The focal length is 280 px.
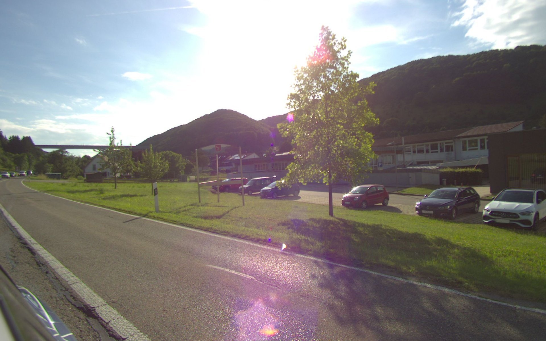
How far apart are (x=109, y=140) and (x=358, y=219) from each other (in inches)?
1235

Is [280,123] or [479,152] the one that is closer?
[280,123]

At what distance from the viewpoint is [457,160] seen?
142 feet

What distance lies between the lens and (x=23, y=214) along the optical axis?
10192mm

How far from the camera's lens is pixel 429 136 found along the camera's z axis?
166 feet

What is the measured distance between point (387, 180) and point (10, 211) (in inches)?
1346

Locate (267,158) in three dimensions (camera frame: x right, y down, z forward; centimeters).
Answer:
(-25, -192, 5253)

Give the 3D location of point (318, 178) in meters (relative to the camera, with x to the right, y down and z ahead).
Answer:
(2.25, 0.40, 12.98)

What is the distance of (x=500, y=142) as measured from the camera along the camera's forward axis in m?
22.8

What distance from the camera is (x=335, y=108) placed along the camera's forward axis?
1280 cm

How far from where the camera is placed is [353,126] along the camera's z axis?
11.2 m

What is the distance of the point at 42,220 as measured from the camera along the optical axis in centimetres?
887

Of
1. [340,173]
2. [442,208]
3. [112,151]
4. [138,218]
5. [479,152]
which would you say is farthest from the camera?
[479,152]

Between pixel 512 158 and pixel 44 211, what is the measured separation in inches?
1201

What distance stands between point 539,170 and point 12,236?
3931 cm

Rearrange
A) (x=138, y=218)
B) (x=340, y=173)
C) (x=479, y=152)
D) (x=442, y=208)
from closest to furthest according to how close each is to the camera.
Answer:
1. (x=138, y=218)
2. (x=340, y=173)
3. (x=442, y=208)
4. (x=479, y=152)

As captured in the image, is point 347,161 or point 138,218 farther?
point 347,161

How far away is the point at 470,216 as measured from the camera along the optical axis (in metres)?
15.2

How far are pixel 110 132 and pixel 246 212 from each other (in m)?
29.0

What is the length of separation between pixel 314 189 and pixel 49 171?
75.0m

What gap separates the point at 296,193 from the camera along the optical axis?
93.2 feet

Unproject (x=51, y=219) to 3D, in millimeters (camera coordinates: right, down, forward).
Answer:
(-6978, 1558, 9096)

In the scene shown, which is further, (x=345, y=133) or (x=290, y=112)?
(x=290, y=112)
